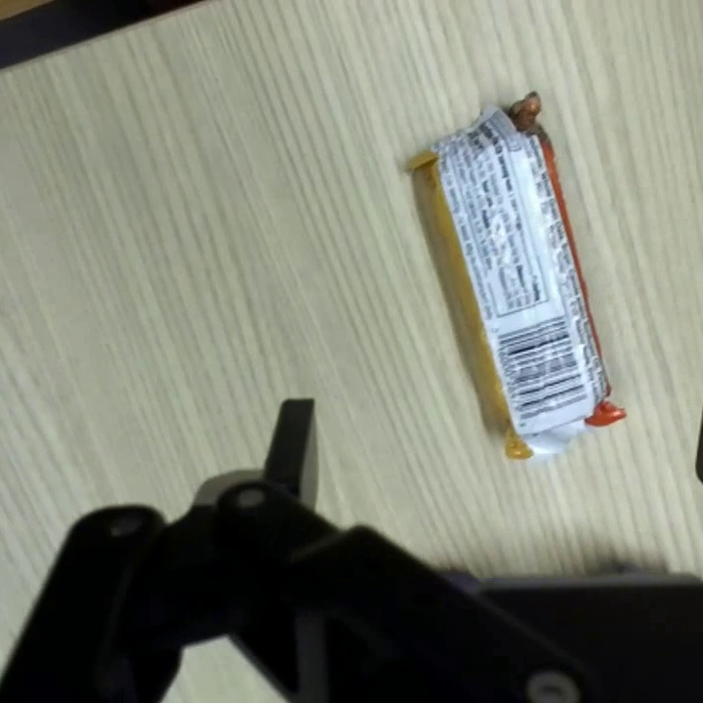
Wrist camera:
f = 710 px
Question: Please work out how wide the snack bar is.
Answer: 44 mm.

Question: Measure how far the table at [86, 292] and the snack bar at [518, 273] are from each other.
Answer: 151 mm.

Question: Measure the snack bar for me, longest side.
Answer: 119 mm.

